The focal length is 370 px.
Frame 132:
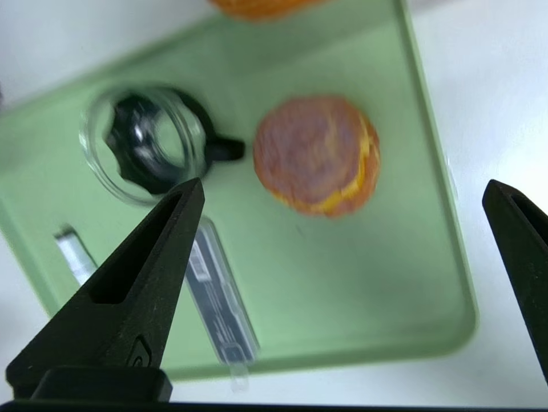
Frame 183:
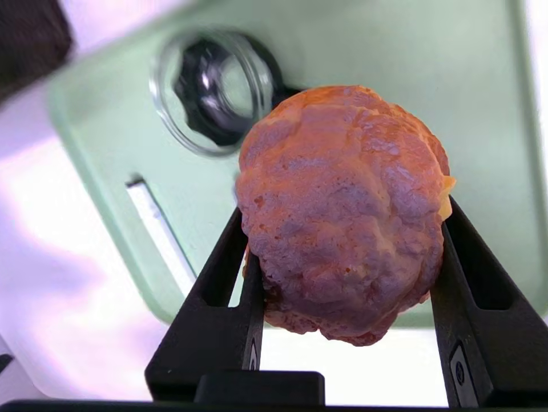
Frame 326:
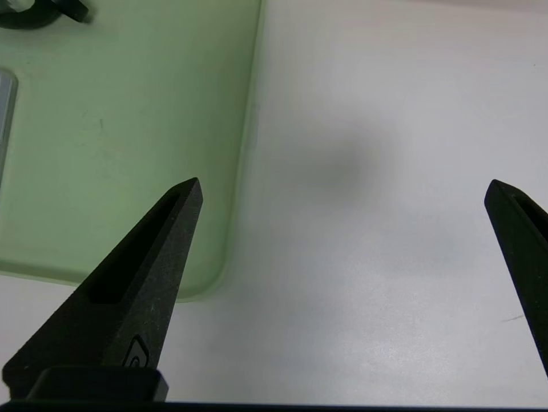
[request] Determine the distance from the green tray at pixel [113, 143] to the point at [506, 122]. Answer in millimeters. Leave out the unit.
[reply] 277
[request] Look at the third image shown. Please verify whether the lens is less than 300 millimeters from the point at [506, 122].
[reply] Yes.
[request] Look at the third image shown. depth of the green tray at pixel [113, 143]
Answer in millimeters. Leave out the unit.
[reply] 277
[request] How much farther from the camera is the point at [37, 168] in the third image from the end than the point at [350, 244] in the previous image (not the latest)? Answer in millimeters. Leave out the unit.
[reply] 254
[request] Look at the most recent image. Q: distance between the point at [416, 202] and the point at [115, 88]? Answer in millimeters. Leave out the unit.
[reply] 229
